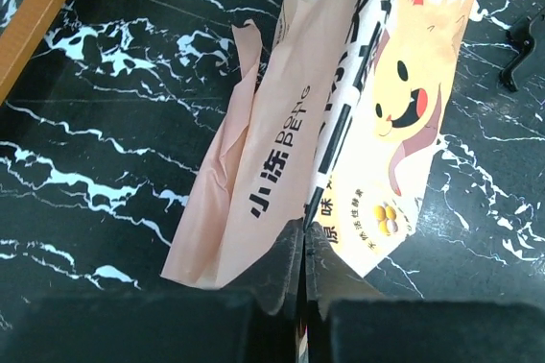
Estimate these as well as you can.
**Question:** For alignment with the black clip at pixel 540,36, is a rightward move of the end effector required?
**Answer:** Yes

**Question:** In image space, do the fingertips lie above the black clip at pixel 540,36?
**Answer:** No

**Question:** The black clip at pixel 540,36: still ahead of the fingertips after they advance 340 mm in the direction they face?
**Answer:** No

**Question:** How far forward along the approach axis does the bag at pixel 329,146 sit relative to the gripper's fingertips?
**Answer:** About 13 mm

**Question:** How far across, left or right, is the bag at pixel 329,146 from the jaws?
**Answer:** Right by 9 mm

